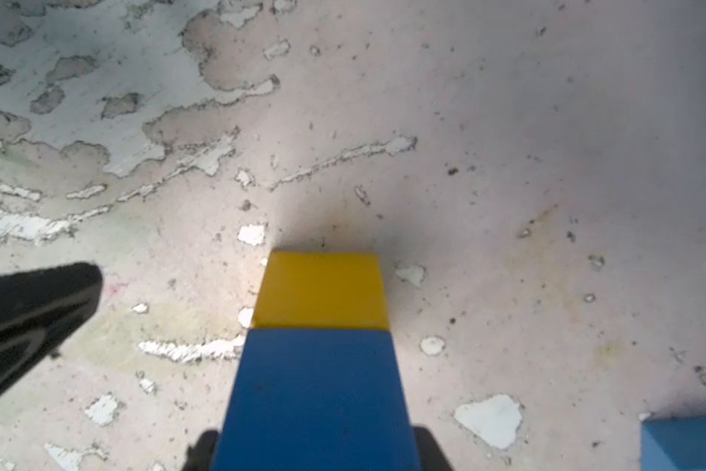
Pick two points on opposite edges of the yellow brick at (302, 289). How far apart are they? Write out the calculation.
Actual span ≈ 3.1 cm
Endpoints: (259, 289), (383, 291)
Span in the image = √((383 − 259)² + (291 − 289)²) = 124 px
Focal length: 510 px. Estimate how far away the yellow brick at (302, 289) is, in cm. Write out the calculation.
Distance from the camera = focal length × actual span ÷ span in the image = 510 × 3.1 ÷ 124 = 12.8 cm
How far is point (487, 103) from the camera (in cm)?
13.9
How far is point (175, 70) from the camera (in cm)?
14.1
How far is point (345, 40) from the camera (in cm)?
13.7
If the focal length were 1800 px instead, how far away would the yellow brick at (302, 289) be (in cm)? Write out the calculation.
Distance from the camera = focal length × actual span ÷ span in the image = 1800 × 3.1 ÷ 124 = 45.0 cm
